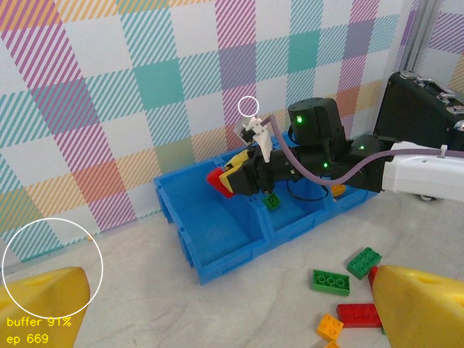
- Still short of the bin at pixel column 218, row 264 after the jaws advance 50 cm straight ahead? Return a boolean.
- False
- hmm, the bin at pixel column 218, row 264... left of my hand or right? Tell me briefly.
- left
